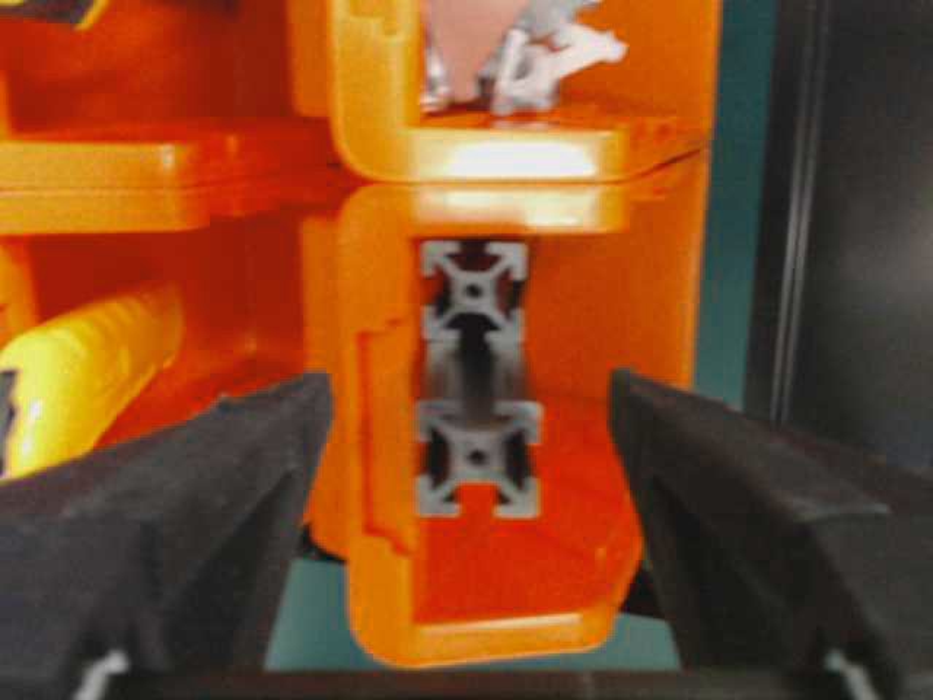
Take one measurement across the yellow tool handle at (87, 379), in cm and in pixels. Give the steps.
Physical span ≈ 3.1 cm
Edge pixels: (61, 316), (108, 429)
Span in pixels = √((108 - 61)² + (429 - 316)²) = 122 px
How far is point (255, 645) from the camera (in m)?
0.12
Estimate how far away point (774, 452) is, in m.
0.11
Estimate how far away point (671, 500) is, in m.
0.13
